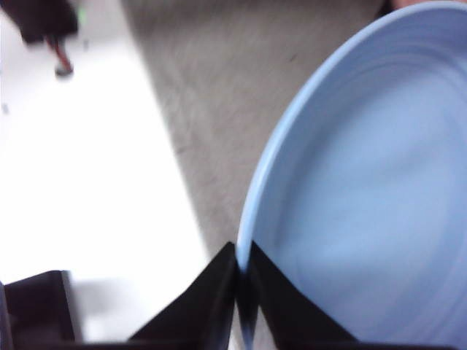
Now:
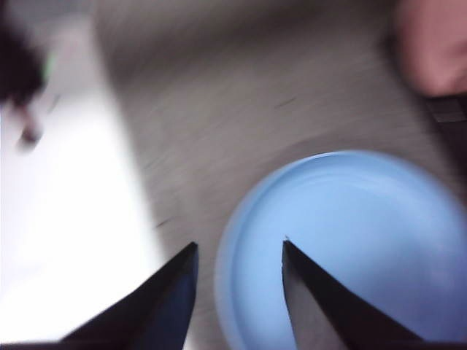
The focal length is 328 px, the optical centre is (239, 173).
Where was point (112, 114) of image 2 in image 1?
[137, 59]
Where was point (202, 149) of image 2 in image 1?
[216, 90]
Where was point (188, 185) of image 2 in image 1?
[204, 121]
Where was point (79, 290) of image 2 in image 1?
[109, 204]
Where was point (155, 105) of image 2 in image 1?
[174, 52]
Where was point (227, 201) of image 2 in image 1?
[238, 135]
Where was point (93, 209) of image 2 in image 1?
[120, 138]
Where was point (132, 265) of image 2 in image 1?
[155, 185]
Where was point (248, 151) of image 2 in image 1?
[257, 93]
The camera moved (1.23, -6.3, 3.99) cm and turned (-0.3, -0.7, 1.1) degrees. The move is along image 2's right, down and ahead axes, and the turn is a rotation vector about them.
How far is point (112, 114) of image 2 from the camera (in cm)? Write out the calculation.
Match in image 1: (137, 59)
Lens distortion: small
Without the rotation = (137, 59) rotated by (0.3, 0.7, -1.1) degrees = (139, 59)
Disparity in y = 59 − 114 = -55 px
Pixels from centre = 59 − 173 = -114 px
Depth = (focal length × move down − pixels from centre × move ahead) / disparity = (328 × (-6.3) − (-114) × 3.99) / (-55) = (-2066.4 − (-454.86)) / (-55) = -1611.54 / (-55) = 29.3 cm
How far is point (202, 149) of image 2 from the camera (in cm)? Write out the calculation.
Match in image 1: (216, 90)
Lens distortion: small
Without the rotation = (216, 90) rotated by (0.3, 0.7, -1.1) degrees = (218, 89)
Disparity in y = 89 − 149 = -60 px
Pixels from centre = 89 − 173 = -84 px
Depth = (focal length × move down − pixels from centre × move ahead) / disparity = (328 × (-6.3) − (-84) × 3.99) / (-60) = (-2066.4 − (-335.16)) / (-60) = -1731.24 / (-60) = 28.9 cm
